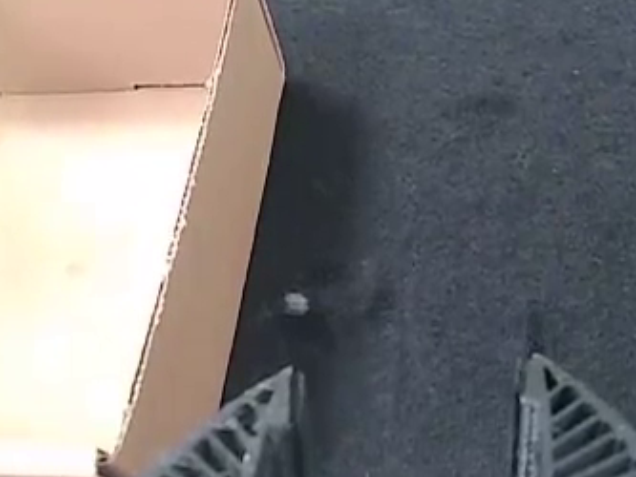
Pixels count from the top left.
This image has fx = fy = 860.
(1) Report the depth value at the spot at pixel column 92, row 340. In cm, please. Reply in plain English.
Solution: Depth: 26.6 cm.
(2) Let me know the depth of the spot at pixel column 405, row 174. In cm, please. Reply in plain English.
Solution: Roughly 27.8 cm from the viewpoint.
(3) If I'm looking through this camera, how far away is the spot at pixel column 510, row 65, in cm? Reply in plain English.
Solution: Close to 29.5 cm.
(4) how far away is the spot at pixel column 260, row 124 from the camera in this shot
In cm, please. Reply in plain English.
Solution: Depth: 28.3 cm.
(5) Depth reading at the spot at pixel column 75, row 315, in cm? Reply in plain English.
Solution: Estimated at 27.3 cm.
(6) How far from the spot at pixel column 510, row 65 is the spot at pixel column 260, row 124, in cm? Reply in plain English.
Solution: Around 8.8 cm.
